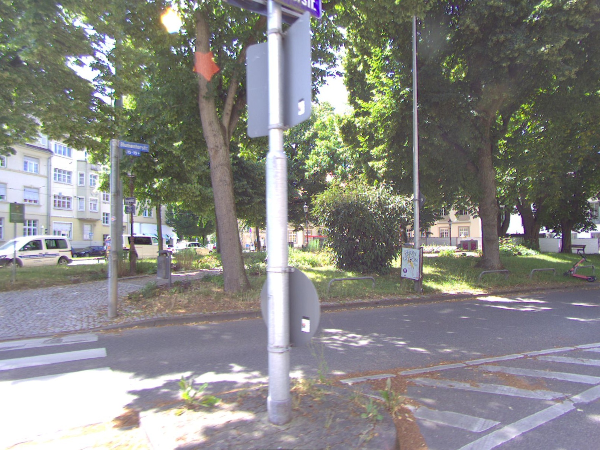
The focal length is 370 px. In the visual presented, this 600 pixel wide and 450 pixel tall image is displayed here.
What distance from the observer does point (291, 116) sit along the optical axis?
2733mm

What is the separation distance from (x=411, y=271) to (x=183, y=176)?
12.5 meters

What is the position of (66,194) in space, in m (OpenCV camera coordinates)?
(-29.38, -3.67, 45.50)

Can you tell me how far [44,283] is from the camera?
9.57 metres

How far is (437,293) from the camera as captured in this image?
1033cm

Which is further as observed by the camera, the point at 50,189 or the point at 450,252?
the point at 50,189

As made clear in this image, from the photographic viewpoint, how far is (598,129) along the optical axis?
56.7ft

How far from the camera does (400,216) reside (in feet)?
42.3

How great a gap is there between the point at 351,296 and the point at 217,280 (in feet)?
11.2

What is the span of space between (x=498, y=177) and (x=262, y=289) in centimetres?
1867

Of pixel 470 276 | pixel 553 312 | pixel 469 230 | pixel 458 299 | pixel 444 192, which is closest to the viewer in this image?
pixel 553 312

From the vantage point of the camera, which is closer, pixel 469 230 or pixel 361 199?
pixel 361 199

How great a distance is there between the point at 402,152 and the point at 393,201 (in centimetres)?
222

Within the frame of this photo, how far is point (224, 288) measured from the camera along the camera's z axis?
8777 millimetres

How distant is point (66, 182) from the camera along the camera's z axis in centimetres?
4538

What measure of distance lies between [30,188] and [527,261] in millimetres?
47502

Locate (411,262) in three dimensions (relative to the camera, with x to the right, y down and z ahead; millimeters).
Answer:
(3225, 1048, 10753)

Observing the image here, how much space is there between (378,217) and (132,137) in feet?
26.4

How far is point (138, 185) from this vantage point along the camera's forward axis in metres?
19.1

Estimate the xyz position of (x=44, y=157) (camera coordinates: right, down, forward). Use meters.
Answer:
(-30.07, -7.63, 42.61)

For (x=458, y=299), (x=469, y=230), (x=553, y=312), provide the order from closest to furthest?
1. (x=553, y=312)
2. (x=458, y=299)
3. (x=469, y=230)

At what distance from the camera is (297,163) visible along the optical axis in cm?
3931
